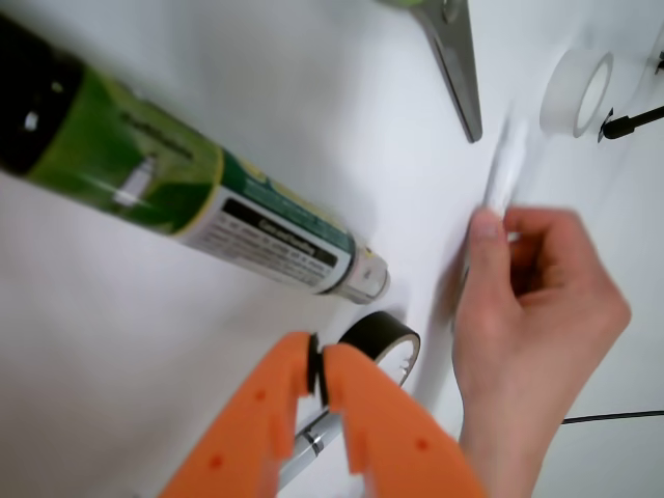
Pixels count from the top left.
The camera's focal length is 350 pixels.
### Point (23, 237) is how far from the green-labelled marker at (188, 198)?
~3.1 cm

### How far is point (23, 237) from where the picture was taken?
~6.1 cm

### How far from the camera would you say the green-labelled marker at (188, 198) is?
~5.7 cm

### What's the depth to point (404, 174)?
~13.1 cm

### what's the real distance point (210, 242) to point (404, 174)
~8.6 cm

### Next, the distance between point (180, 392) and point (627, 364).
~67.2 cm

### camera to point (532, 175) distance pls
~23.4 cm

